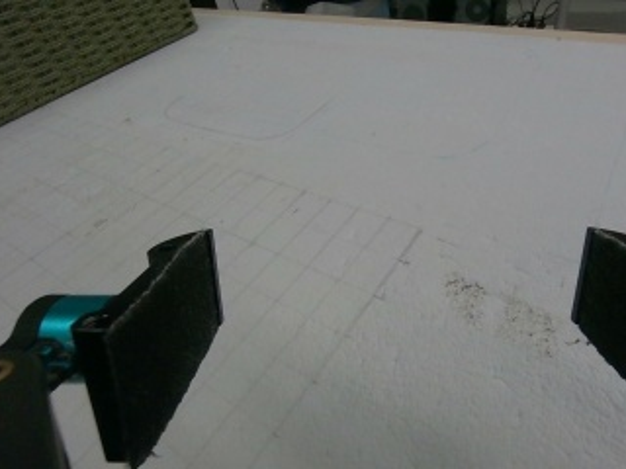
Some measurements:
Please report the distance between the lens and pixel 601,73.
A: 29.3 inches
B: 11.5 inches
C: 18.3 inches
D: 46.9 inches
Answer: B
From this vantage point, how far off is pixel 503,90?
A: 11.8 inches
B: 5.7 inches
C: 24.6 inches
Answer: A
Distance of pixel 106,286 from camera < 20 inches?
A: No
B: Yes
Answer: B
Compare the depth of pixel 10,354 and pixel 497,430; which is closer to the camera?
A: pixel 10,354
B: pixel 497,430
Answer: A
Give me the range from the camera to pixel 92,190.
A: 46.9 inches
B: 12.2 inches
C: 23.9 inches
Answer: B
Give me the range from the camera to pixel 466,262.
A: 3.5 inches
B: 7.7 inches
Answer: B
